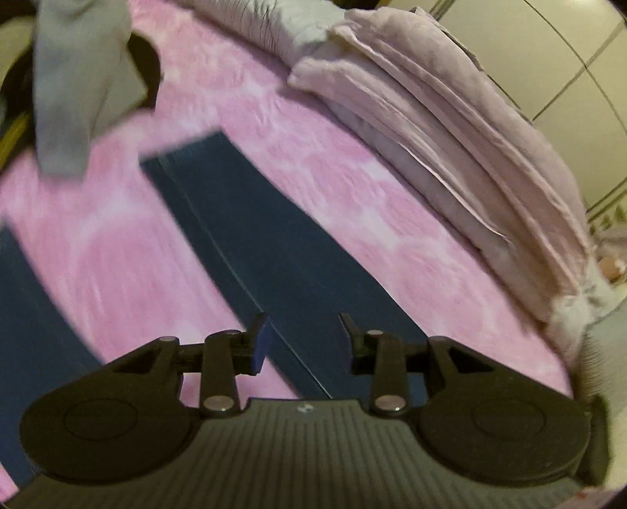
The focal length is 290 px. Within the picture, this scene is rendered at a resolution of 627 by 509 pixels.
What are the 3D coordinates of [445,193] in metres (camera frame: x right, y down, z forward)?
(0.257, -0.119, 0.481)

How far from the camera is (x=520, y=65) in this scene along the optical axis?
1150 mm

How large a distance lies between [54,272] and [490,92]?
655mm

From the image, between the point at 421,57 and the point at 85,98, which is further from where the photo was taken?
the point at 421,57

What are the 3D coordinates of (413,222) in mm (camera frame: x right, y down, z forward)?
(190, -63, 482)

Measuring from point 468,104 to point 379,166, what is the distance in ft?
0.664

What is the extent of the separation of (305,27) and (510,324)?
75.3 centimetres

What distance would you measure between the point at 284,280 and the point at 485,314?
0.409 meters

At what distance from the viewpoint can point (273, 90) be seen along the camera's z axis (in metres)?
0.483

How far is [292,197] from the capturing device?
384 mm

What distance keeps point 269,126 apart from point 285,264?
0.243 m

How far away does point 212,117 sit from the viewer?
38.8 centimetres

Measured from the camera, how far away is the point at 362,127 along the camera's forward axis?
47.9cm

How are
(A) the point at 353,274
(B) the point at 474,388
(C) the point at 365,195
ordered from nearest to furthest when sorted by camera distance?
(B) the point at 474,388 → (A) the point at 353,274 → (C) the point at 365,195

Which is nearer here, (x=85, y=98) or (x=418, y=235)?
(x=85, y=98)

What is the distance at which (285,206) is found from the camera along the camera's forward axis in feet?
1.207

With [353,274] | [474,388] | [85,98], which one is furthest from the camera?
[353,274]

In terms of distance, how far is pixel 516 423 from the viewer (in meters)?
0.046

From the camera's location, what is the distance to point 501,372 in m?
0.065

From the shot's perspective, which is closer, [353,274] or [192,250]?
[192,250]

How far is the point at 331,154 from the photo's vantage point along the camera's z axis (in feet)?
1.520

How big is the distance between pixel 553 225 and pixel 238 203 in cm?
54.8

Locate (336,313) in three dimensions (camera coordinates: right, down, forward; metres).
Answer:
(0.038, 0.061, 0.326)
